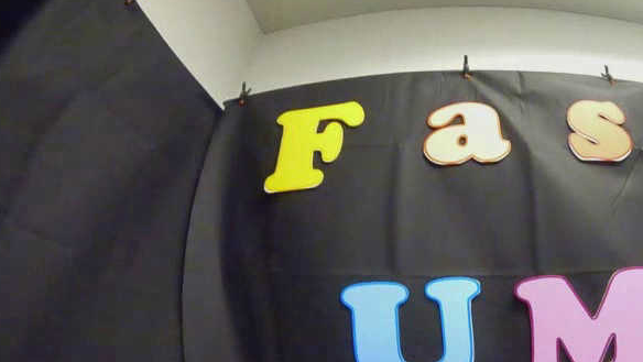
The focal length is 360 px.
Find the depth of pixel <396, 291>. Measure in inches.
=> 29.3 in from the camera.
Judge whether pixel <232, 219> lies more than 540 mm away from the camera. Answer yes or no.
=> yes
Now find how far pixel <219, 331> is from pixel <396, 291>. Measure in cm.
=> 50.8 cm
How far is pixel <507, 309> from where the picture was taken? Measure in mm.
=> Depth: 630 mm.
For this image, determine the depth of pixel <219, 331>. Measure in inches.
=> I'd estimate 33.9 in.
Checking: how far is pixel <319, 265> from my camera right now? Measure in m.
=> I'd estimate 0.856 m.
